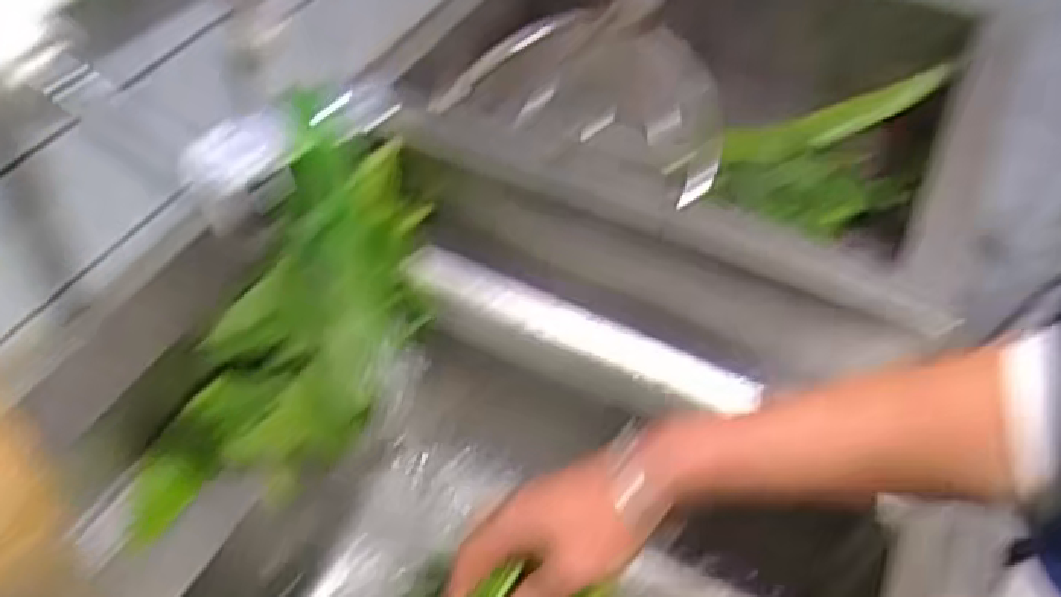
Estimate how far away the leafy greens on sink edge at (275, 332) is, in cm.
73.5
